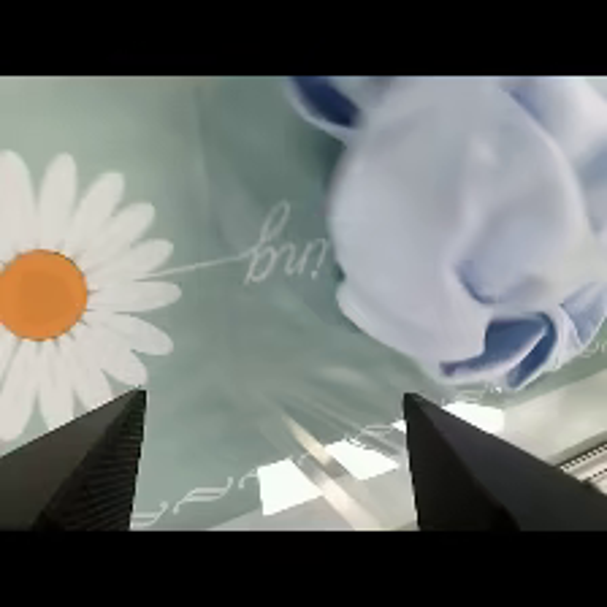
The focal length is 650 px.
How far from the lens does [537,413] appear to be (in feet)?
1.413

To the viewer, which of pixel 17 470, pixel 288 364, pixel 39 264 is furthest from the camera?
pixel 288 364

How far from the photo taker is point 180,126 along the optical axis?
295 mm

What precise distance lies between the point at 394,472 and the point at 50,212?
237 mm

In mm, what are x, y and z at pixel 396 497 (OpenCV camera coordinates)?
(67, 108, 383)

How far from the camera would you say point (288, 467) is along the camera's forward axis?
34.4cm

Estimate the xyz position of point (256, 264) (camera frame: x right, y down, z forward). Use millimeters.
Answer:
(-13, -24, 320)

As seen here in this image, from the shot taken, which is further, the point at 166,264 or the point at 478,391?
the point at 478,391

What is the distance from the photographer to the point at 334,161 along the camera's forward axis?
33.5 cm

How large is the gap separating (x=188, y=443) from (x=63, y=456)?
0.747 ft

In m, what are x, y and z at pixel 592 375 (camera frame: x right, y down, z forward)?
(0.215, 0.043, 0.453)

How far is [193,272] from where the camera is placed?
305 mm

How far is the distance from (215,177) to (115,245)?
2.25 inches

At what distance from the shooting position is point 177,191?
0.974 ft

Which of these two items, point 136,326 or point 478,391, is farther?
point 478,391

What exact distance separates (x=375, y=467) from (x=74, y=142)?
0.770 feet

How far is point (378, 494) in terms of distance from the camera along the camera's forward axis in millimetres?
375

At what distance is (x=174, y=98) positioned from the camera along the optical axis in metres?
0.293

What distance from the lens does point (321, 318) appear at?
0.342m

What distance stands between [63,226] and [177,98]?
3.04 inches

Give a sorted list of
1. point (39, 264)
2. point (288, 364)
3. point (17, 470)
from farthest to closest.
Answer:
point (288, 364)
point (39, 264)
point (17, 470)

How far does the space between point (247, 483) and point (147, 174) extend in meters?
0.161
